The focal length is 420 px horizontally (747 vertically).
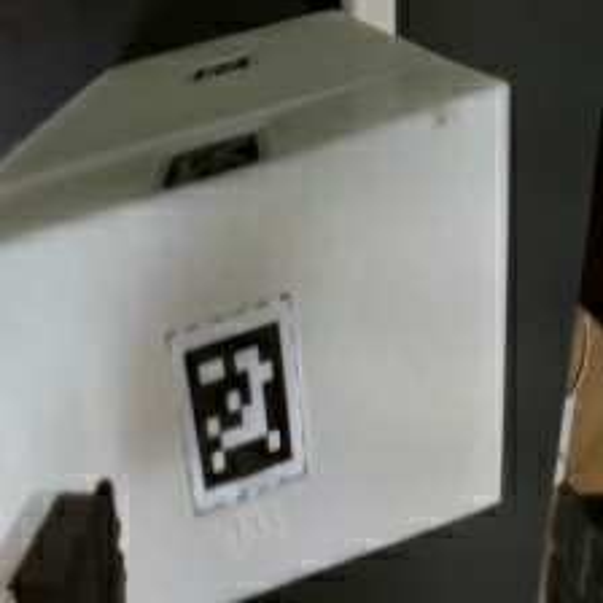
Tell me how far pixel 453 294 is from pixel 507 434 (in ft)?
0.868

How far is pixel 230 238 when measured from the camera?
81mm

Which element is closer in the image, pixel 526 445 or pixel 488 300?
pixel 488 300

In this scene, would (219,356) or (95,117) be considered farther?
(95,117)

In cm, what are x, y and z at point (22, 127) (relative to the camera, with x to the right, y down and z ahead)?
(-14.9, -5.0, 22.5)

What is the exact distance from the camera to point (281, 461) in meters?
0.093

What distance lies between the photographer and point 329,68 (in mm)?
129

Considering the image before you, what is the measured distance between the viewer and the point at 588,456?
1.679 m

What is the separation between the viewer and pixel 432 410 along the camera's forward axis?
94mm

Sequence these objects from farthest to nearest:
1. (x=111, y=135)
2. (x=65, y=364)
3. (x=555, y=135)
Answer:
(x=555, y=135)
(x=111, y=135)
(x=65, y=364)

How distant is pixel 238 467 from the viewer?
9.2 cm

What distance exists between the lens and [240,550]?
9.7 cm

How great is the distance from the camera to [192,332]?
83 millimetres

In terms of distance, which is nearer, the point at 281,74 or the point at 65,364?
the point at 65,364

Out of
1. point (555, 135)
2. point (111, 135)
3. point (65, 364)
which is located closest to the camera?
point (65, 364)

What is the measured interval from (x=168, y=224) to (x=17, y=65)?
19.4 centimetres

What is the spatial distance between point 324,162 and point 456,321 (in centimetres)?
3.5

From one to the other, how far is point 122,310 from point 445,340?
0.215 feet

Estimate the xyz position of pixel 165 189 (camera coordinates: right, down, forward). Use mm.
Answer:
(-26, -11, 80)

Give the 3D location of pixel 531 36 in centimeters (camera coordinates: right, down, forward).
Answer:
(13.5, -8.8, 25.5)

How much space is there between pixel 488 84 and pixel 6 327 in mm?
95

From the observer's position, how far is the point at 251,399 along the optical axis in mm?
89

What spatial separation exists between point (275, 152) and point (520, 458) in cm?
30.8
